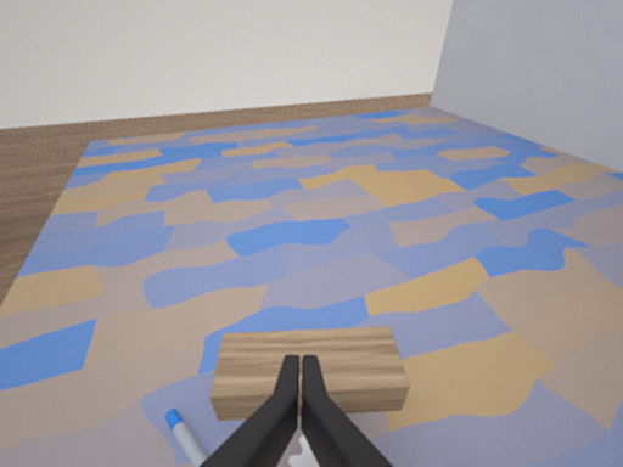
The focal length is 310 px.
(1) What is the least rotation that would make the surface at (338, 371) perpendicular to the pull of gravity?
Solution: around 0°
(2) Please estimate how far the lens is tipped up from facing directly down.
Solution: around 54°
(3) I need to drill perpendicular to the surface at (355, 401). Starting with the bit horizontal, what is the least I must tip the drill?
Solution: around 0°
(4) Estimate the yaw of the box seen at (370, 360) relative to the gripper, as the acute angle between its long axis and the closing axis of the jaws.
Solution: around 3°
